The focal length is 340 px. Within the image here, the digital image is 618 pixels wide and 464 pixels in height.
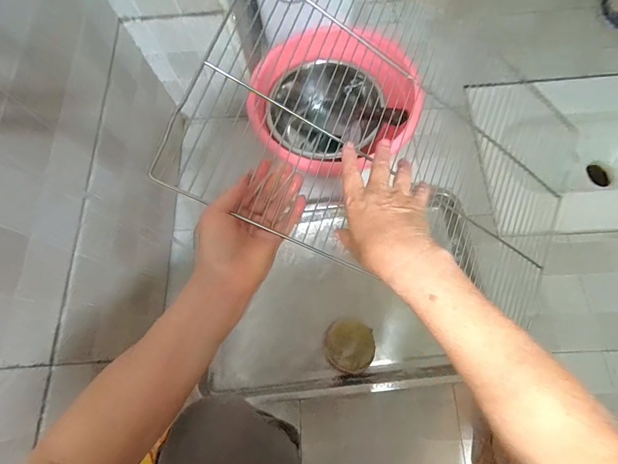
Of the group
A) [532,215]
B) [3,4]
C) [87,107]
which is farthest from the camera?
[532,215]

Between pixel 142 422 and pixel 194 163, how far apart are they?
2.401 ft

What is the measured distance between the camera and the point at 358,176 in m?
0.347

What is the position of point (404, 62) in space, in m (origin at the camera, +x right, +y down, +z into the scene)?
(0.223, -0.396, 0.787)

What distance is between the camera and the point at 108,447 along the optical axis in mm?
280

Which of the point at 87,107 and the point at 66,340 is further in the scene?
the point at 87,107

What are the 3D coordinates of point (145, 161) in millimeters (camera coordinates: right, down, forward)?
(-344, -147, 708)

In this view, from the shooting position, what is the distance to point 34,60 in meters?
0.450

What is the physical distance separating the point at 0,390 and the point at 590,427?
53.3 cm

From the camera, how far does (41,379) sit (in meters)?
0.413

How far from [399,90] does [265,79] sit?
30.2cm

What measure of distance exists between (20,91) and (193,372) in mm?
405

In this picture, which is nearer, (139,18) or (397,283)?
(397,283)

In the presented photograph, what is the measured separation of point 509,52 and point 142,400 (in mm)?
1284

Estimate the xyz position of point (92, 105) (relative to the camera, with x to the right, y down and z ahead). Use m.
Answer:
(-0.344, -0.202, 0.536)

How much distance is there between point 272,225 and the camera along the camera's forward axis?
0.365 metres

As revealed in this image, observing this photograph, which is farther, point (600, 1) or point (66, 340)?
point (600, 1)

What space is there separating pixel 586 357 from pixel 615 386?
0.225ft

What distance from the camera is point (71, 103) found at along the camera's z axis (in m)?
0.489

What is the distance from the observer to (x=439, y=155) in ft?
2.420

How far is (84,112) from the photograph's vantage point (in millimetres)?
515

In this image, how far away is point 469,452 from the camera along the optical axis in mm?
615

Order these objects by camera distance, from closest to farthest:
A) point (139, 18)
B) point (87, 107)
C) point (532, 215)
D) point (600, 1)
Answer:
1. point (87, 107)
2. point (139, 18)
3. point (532, 215)
4. point (600, 1)
